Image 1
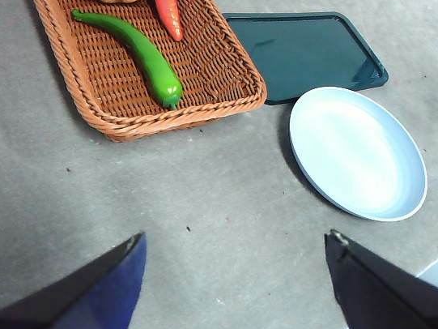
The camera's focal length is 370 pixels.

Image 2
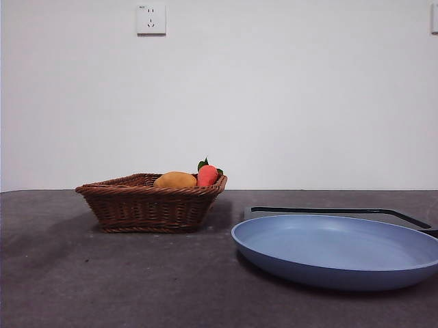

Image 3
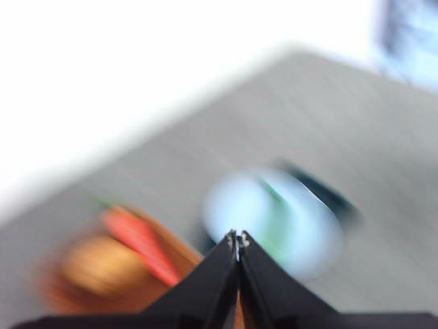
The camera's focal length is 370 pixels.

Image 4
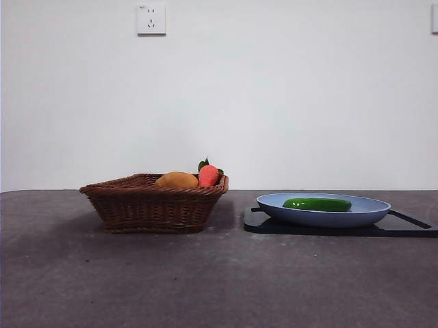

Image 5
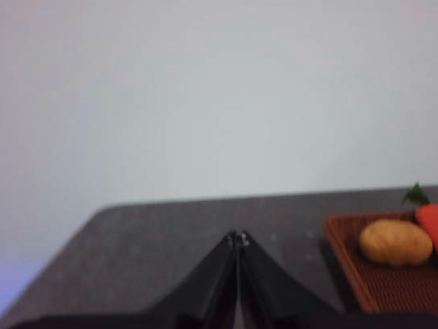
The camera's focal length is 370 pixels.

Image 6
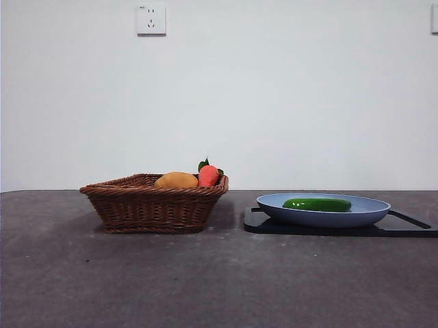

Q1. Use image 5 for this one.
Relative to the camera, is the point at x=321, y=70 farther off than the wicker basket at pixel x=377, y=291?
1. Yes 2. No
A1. 1

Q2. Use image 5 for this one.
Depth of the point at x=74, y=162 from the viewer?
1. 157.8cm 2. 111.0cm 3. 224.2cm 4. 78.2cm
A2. 4

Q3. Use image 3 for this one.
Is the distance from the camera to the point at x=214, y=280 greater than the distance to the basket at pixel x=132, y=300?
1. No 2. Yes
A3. 1

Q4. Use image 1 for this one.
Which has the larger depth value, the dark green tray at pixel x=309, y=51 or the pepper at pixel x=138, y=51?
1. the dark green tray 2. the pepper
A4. 1

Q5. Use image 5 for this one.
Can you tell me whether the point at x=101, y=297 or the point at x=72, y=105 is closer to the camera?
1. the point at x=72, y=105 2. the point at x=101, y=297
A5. 2

